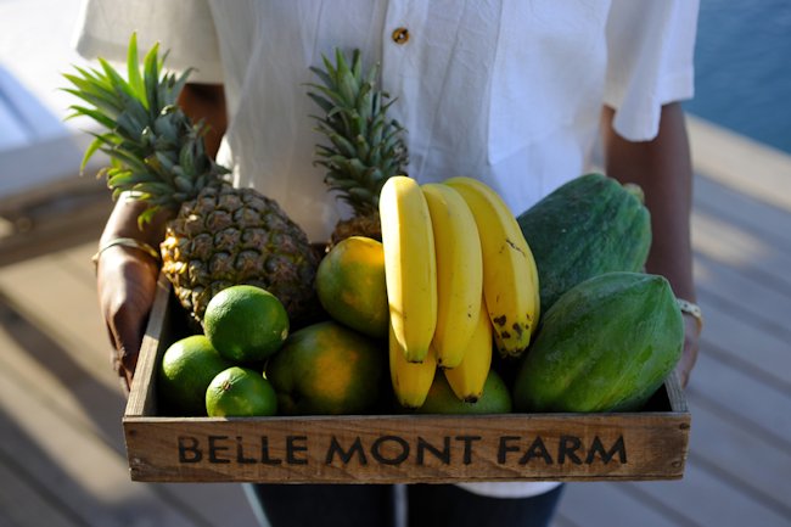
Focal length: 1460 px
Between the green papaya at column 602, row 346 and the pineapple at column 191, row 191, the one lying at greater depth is the pineapple.
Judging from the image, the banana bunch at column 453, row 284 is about 6.9 inches long.
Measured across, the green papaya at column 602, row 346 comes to 4.3 inches.
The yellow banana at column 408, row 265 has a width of 1.5 inches.
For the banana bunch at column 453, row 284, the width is 4.7 inches.
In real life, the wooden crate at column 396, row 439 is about 17.8 inches long.
